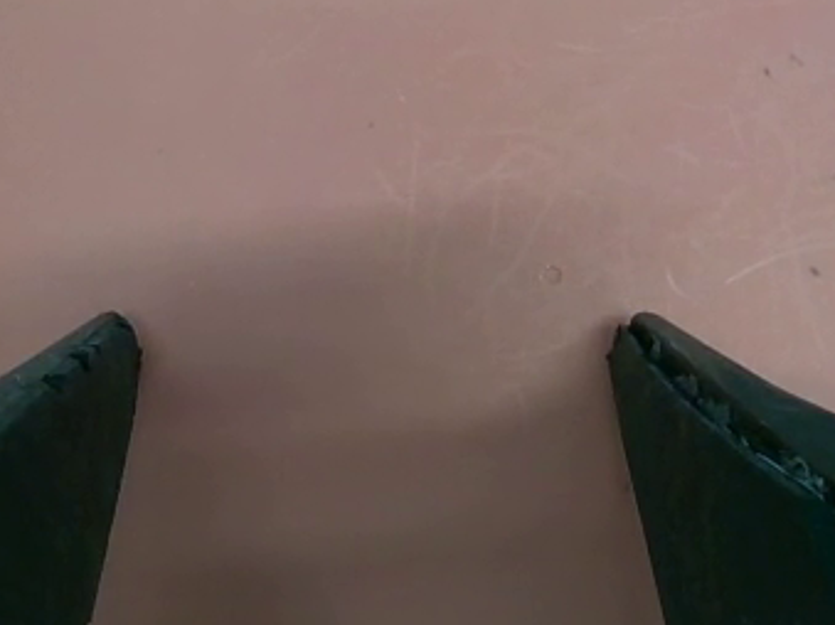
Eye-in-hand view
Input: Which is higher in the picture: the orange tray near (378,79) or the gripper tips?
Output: The orange tray near (378,79)
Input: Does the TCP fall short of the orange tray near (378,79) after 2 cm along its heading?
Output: Yes
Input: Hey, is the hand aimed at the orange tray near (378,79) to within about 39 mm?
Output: Yes
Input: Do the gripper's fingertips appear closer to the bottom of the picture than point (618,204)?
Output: Yes
